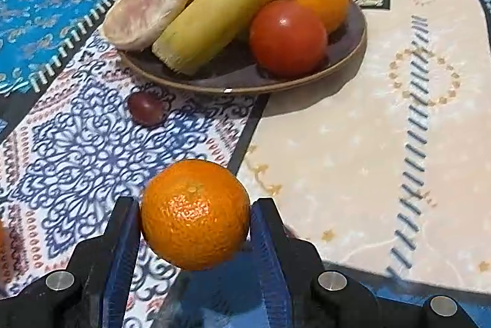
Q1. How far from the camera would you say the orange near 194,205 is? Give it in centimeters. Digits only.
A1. 11.0

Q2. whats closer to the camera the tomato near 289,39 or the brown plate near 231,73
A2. tomato

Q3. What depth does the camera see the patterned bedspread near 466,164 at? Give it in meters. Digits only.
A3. 0.184

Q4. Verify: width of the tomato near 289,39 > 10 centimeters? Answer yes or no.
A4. No.

